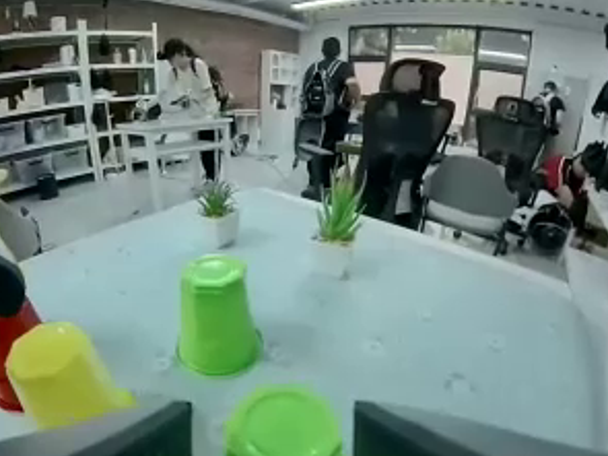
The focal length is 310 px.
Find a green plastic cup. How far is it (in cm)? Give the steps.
Pixel: (219, 339)
Opposite edges: (182, 315), (250, 315)
Size in the image = 250 - 182 = 68 px
True size ≈ 5.0 cm
Distance = focal length * true size / size in the image = 310 * 5.0 / 68 = 22.8 cm
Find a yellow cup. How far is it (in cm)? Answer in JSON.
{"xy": [62, 386], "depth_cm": 13.6}
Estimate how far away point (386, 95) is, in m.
1.077
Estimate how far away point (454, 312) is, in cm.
30.1
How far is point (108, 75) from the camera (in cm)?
340.2
